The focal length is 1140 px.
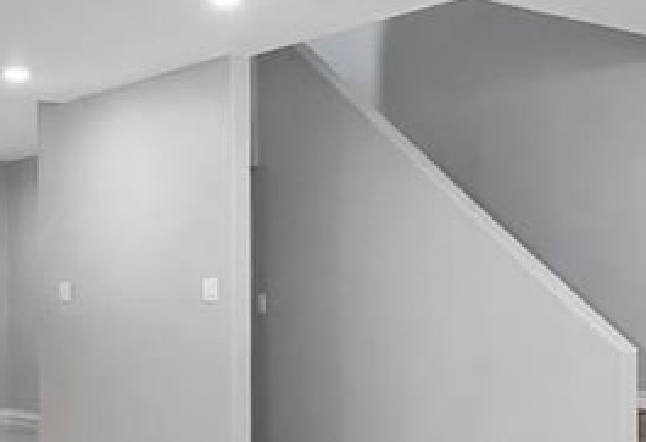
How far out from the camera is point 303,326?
21.5 feet

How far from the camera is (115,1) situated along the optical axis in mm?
4665

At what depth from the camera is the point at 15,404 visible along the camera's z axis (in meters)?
10.7

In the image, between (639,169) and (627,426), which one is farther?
(639,169)

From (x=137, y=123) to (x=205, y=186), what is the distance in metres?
0.77

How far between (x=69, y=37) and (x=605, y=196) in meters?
2.96

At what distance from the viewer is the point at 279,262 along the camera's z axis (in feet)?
22.1

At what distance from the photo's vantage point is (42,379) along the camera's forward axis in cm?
705

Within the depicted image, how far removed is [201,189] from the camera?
5940 millimetres

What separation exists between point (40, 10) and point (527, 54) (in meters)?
3.03

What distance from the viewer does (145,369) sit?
625 cm

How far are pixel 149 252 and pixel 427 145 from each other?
203cm

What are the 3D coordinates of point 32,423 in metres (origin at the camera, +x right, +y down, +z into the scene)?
(-2.68, 1.87, 10.38)

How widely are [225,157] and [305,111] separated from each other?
0.96 m

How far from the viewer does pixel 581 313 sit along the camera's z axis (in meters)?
5.21

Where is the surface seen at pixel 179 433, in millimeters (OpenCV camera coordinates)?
(-764, 1125, 5989)

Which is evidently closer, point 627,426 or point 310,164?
point 627,426

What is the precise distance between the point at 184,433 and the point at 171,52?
1971mm

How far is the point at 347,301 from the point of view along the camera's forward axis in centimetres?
628

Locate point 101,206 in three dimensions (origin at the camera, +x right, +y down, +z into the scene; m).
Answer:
(-1.31, -0.09, 6.68)
